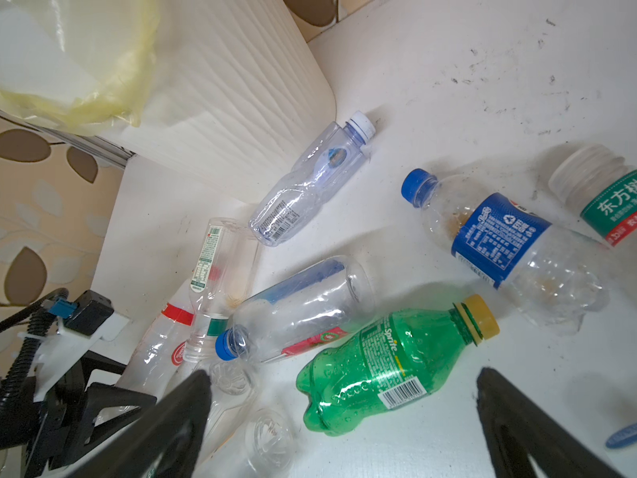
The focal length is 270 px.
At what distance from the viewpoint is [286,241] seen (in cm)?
35.0

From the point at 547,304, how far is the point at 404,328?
0.091 m

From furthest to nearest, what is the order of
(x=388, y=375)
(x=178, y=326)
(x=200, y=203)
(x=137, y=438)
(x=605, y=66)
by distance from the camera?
(x=200, y=203), (x=178, y=326), (x=605, y=66), (x=388, y=375), (x=137, y=438)

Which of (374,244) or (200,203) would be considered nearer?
(374,244)

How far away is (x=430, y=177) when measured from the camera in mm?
231

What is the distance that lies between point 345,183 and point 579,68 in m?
0.245

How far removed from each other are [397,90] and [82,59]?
30.0 cm

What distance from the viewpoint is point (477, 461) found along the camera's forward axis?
192 mm

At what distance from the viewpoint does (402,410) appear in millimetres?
230

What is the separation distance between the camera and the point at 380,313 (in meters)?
0.264

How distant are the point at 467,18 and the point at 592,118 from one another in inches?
7.53

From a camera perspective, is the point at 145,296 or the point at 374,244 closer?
the point at 374,244

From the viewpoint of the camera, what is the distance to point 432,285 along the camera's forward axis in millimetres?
243

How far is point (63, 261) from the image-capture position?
66.2cm

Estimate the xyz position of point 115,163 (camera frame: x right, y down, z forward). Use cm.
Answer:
(-54.2, -19.1, 76.5)

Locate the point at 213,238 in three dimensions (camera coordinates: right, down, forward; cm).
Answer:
(-12.8, -0.1, 34.4)

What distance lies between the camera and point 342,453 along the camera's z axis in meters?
0.247
